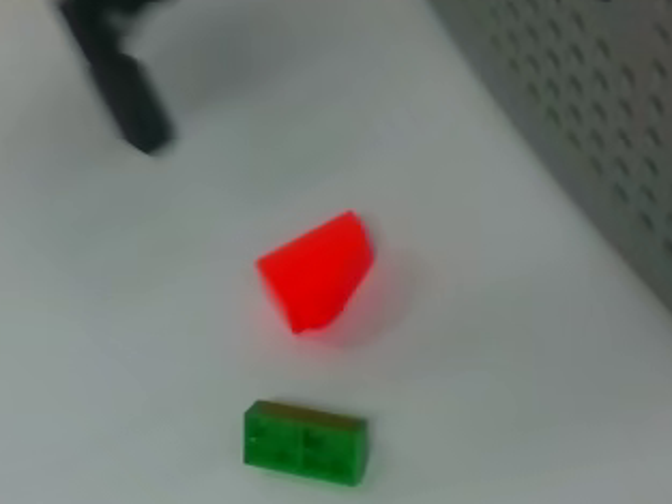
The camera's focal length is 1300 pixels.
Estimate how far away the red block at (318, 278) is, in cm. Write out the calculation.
Real span ≈ 3.3 cm
Opposite edges: (275, 303), (373, 248)
Span in pixels = √((373 − 275)² + (303 − 248)²) = 112 px
Distance from the camera = focal length × real span ÷ span in pixels = 1300 × 3.3 ÷ 112 = 38.3 cm
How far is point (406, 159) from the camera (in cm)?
39.2
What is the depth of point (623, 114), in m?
0.302
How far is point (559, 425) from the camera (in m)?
0.336
